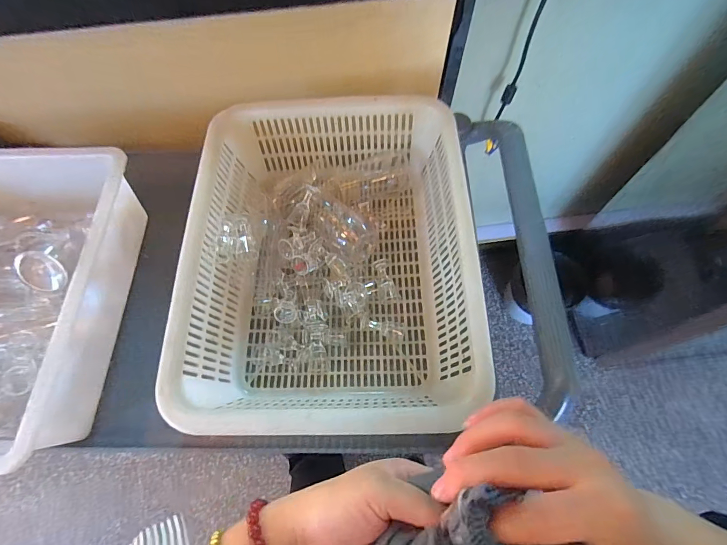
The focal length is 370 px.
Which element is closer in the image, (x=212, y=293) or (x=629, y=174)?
(x=212, y=293)

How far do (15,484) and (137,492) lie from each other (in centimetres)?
42.7

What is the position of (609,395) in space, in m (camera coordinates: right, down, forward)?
(0.821, 0.412, 1.232)

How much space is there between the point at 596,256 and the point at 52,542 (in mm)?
1988

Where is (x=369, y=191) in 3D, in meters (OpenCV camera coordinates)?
(0.009, -0.137, 0.621)

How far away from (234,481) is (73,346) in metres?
0.964

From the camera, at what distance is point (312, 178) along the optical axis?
61.3 cm

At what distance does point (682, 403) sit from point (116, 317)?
1.579 metres

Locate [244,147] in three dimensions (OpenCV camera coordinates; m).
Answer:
(-0.187, -0.197, 0.581)

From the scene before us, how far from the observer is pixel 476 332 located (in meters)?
0.392

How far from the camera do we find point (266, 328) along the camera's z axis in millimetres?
524

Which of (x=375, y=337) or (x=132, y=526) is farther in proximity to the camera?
(x=132, y=526)

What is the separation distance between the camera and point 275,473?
3.969ft

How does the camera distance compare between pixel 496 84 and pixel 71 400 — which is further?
pixel 496 84

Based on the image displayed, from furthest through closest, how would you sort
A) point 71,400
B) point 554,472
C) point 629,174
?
point 629,174 → point 71,400 → point 554,472

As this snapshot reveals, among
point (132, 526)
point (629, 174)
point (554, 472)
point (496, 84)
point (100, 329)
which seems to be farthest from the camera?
point (132, 526)

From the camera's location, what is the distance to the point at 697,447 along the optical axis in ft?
3.799

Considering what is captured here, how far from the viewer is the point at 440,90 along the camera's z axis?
26.93 inches

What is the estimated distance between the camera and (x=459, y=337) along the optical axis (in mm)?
430

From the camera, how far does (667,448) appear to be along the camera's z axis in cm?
116.0

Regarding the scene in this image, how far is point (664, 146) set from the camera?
3.122ft

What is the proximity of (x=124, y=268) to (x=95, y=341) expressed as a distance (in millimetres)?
118

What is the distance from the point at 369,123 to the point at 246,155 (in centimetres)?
20.3
